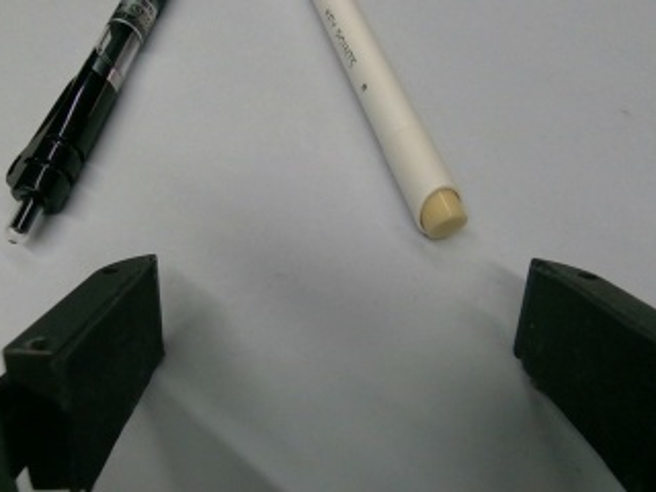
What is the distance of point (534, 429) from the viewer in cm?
9.8

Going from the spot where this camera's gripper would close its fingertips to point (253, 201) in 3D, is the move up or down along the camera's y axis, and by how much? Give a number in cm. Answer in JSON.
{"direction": "up", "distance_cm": 1.8}

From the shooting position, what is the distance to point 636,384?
6.5 cm

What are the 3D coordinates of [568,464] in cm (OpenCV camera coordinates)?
(4.9, 4.5, 9.5)

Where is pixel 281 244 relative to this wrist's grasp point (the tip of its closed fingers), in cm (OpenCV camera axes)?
(-1.2, -0.7, 0.2)

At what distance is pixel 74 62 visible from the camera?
0.14 metres

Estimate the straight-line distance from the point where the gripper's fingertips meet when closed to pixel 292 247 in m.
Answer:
0.01

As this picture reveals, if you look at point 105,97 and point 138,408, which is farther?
point 105,97

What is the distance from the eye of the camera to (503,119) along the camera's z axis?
14.1 centimetres

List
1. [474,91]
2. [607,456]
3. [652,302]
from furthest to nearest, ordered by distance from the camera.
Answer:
[474,91] → [652,302] → [607,456]

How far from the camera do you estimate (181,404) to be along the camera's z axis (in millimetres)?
94

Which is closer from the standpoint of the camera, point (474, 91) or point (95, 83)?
point (95, 83)

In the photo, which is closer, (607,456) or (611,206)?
(607,456)

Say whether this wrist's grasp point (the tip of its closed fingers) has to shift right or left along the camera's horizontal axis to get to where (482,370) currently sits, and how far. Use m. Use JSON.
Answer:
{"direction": "right", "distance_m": 0.034}

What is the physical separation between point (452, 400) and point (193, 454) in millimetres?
56

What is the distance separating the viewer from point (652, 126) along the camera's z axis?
0.471 feet

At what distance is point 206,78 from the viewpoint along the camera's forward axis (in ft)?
0.47

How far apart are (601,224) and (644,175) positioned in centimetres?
2.4

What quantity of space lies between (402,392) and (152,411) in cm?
5.4

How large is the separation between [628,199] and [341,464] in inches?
4.16

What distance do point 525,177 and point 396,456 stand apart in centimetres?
8.5

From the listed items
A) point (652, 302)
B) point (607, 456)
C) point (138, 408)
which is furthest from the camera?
point (652, 302)

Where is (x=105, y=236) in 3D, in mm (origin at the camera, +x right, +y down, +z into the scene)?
(-58, -2, 112)

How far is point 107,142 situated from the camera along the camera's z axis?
0.13 metres

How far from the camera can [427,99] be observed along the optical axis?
0.471 feet

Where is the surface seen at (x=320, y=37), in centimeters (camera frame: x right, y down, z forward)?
(-0.3, -7.2, 15.5)

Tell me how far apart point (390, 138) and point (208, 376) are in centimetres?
7.6
